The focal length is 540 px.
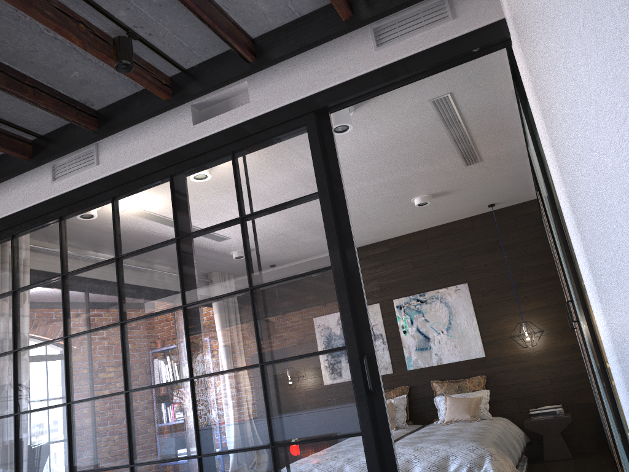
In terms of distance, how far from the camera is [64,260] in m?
3.31

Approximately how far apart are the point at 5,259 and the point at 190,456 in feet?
6.19

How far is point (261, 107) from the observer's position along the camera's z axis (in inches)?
113

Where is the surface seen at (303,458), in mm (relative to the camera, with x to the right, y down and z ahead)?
(-51, 985, 2454)

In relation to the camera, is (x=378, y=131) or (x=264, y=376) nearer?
(x=264, y=376)

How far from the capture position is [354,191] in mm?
5033

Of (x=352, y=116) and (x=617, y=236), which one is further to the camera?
(x=352, y=116)

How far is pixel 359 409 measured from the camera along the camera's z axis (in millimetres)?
2374

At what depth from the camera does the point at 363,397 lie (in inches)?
93.5

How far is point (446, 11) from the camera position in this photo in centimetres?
262

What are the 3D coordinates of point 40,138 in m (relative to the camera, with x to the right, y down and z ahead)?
(-1.62, -0.60, 3.22)

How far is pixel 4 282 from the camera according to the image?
3502mm

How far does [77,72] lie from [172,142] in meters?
0.60

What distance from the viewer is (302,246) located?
8.70 feet

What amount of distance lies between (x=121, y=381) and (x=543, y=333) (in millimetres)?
4678

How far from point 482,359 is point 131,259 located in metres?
4.46

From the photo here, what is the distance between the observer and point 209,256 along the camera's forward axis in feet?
9.42

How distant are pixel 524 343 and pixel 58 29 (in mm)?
5315

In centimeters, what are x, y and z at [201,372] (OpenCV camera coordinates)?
(-57, 67, 276)

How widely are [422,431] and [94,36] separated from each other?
462cm

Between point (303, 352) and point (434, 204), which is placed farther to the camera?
point (434, 204)

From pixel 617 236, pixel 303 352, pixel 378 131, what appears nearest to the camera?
pixel 617 236

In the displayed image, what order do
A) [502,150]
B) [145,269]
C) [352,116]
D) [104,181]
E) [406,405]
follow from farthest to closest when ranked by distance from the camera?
[406,405], [502,150], [352,116], [104,181], [145,269]
